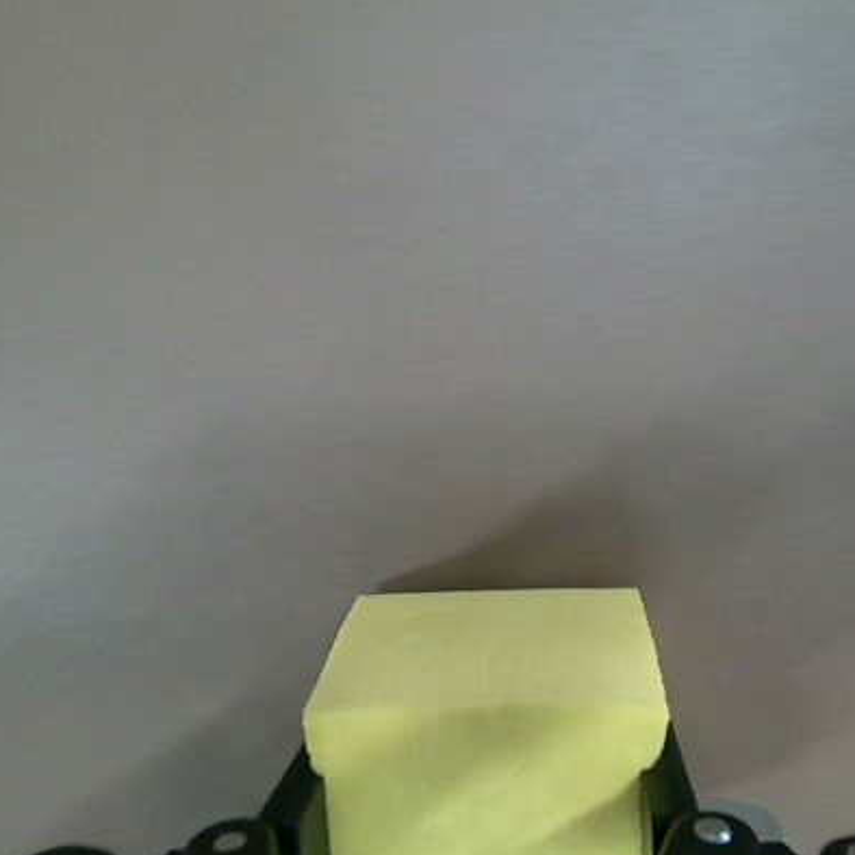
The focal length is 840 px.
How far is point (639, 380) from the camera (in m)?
0.186
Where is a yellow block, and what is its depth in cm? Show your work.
Position in the image: (487, 728)
Endpoints: (324, 779), (636, 779)
Size in pixels = 636 - 324 = 312 px
True size ~ 5.0 cm
Depth = focal length * true size / size in pixels = 840 * 5.0 / 312 = 13.5 cm
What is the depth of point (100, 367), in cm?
18.4
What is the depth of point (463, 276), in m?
0.182
